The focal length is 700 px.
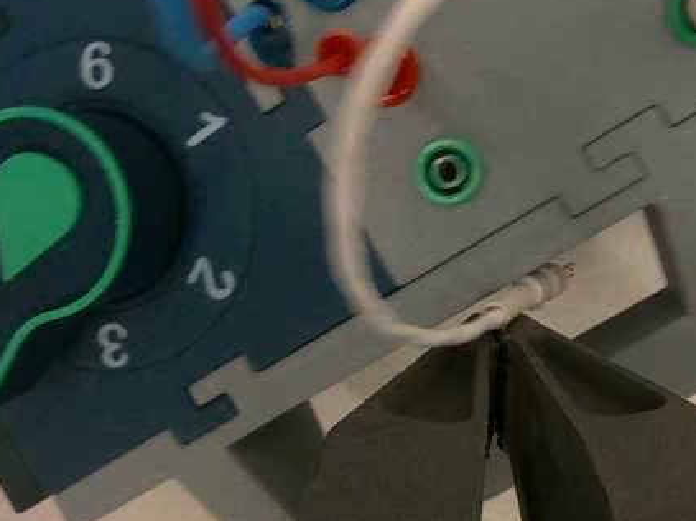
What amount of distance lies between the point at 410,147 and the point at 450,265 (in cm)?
2.6

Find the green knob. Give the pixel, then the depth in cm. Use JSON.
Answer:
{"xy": [30, 245], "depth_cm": 14.7}

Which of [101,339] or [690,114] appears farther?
[101,339]

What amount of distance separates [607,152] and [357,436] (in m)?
0.080

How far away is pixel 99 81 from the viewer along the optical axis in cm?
16.1

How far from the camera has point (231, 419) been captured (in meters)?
0.164

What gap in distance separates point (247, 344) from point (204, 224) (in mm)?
28

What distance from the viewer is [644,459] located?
0.075 metres

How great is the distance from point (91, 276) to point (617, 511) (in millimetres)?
111

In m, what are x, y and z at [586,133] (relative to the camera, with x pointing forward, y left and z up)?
(0.131, -0.047, 0.025)

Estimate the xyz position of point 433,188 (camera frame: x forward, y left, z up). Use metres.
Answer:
(0.141, -0.018, 0.015)

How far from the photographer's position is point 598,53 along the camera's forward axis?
12.8 cm

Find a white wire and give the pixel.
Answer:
(527, 295)

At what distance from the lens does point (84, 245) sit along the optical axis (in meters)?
0.145

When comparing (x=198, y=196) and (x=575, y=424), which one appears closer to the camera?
(x=575, y=424)

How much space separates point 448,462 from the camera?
7.7cm

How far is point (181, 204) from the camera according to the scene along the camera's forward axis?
0.157m

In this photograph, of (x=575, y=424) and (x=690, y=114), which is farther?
(x=690, y=114)

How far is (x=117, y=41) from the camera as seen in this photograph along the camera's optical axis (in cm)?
15.8
